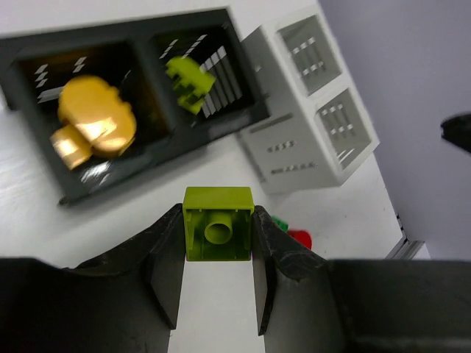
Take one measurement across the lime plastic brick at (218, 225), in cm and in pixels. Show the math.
Physical span ~ 3.5 cm
Opposite edges: (218, 187), (218, 259)
Apparent span = 259 - 187 = 72 px
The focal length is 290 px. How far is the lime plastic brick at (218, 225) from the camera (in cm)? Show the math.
Distance from the camera = focal length * physical span / apparent span = 290 * 3.5 / 72 = 14.1 cm
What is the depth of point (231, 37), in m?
0.26
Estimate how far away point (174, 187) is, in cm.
35.3
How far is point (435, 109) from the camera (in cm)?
52.5
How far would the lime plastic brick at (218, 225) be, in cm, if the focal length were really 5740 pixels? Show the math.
Distance from the camera = focal length * physical span / apparent span = 5740 * 3.5 / 72 = 279.0 cm
